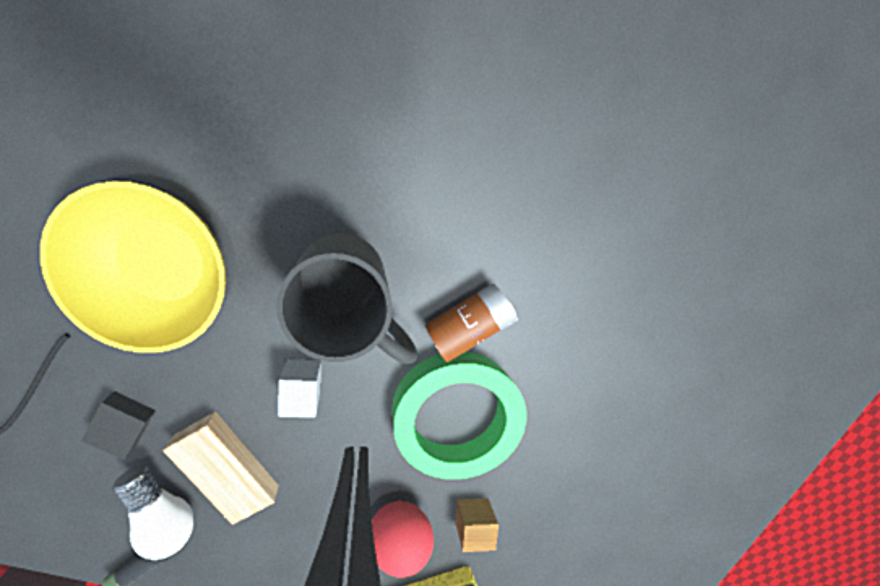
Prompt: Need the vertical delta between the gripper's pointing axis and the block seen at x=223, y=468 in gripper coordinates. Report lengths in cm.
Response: Down 13.8 cm.

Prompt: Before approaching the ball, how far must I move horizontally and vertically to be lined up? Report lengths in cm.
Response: Right 2.2 cm, down 19.2 cm.

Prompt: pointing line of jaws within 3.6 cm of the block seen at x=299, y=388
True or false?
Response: False.

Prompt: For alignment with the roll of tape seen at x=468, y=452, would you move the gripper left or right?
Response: Right.

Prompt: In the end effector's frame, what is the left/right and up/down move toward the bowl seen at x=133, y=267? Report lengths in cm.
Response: Left 17.0 cm, up 2.5 cm.

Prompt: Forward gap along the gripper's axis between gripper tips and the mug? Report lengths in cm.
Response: 18.3 cm.

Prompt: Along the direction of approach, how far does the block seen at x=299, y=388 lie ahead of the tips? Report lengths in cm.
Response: 15.1 cm.

